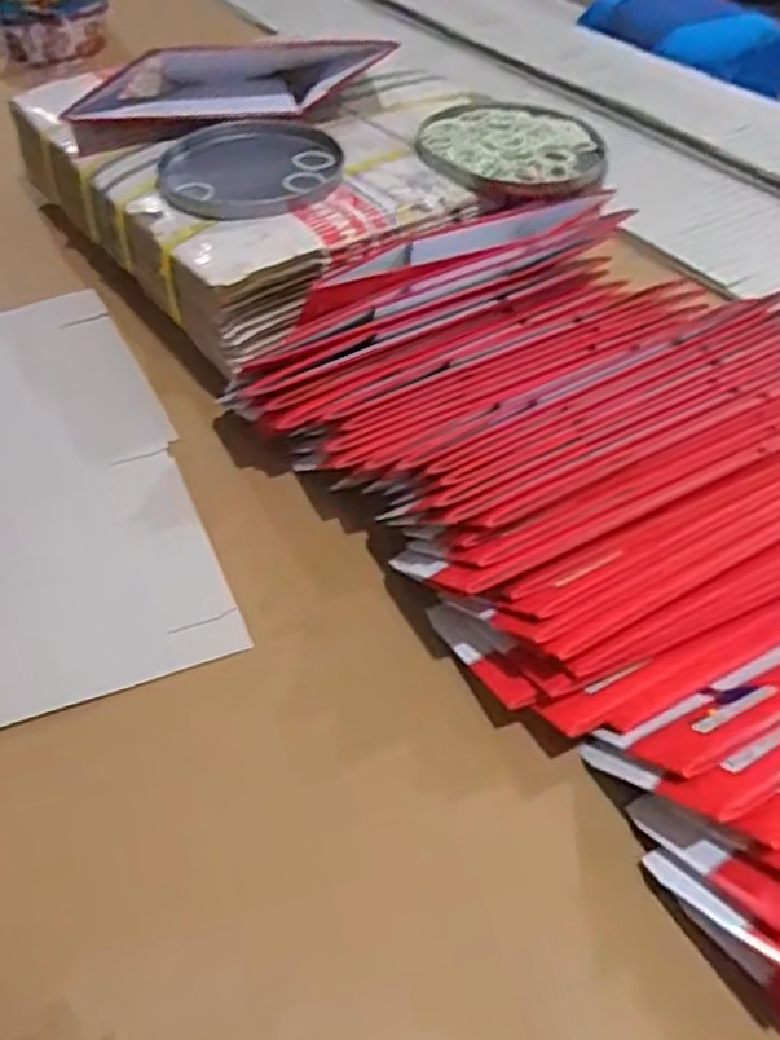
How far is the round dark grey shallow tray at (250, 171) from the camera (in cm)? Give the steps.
Edge pixels: (156, 178), (344, 161)
Actual span: about 17.3 cm
Span in pixels = sqrt((344 - 156)^2 + (178 - 161)^2) = 189 px
Focal length: about 830 px
Depth = focal length * actual span / span in pixels = 830 * 17.3 / 189 = 76.0 cm
